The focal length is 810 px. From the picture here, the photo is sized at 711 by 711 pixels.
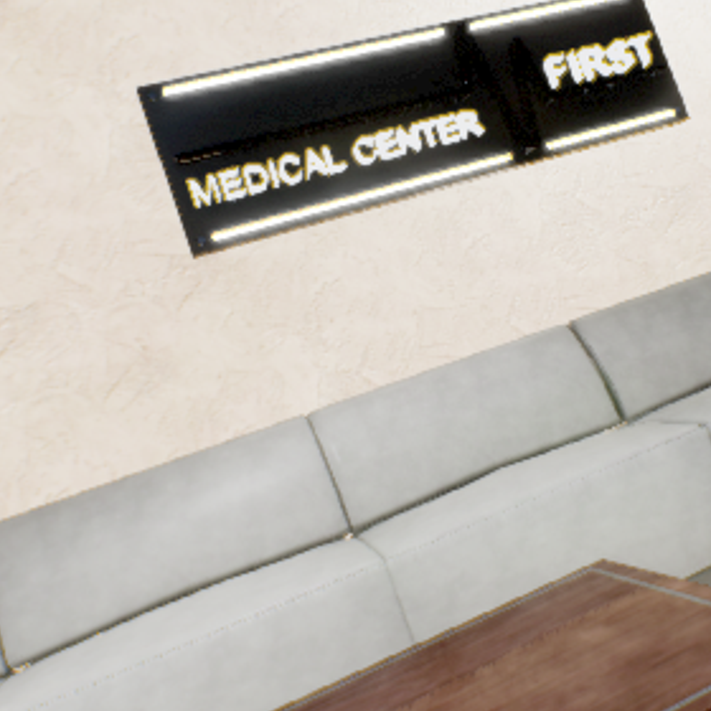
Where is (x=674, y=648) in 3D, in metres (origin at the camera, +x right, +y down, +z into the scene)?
(0.47, 0.43, 1.16)

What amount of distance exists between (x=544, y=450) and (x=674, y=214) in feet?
4.74

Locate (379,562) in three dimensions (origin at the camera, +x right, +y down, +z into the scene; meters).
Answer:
(0.09, 0.63, 2.52)

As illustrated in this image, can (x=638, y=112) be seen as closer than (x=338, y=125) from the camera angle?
No

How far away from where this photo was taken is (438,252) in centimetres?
361

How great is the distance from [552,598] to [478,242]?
2249mm

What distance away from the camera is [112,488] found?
3.16 metres

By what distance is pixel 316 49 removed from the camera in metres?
3.65

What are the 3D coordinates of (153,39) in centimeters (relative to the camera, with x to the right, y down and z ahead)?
(-83, -136, 356)

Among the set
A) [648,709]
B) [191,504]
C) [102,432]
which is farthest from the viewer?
[102,432]

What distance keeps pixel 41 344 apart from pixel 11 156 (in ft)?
2.52

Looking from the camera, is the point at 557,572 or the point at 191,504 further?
the point at 191,504

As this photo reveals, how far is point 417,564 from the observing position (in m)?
2.51

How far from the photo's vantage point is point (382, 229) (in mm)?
3588

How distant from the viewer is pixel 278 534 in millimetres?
3071

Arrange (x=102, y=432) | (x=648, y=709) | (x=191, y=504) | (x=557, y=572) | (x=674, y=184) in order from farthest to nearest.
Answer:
(x=674, y=184) → (x=102, y=432) → (x=191, y=504) → (x=557, y=572) → (x=648, y=709)

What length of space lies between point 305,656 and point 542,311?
1900 millimetres

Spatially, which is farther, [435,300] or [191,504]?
[435,300]

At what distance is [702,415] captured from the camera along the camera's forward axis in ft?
9.28

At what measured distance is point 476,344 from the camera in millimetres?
3580

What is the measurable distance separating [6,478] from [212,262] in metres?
1.12

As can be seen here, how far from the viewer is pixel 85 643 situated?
9.04 feet

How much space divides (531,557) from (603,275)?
1.65 m
